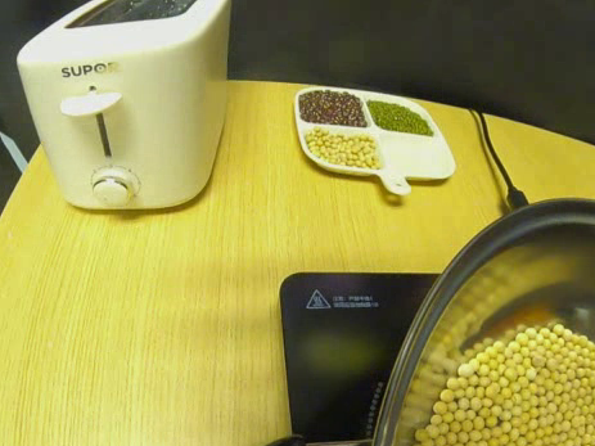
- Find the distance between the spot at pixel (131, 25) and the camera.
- I'd say 22.3 cm.
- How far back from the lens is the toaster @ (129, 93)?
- 22.9 cm.
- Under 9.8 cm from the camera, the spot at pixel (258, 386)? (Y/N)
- N
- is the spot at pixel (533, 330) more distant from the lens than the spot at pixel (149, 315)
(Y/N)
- N
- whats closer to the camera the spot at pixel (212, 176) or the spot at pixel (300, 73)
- That's the spot at pixel (212, 176).
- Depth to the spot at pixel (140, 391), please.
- 20.6 cm from the camera.
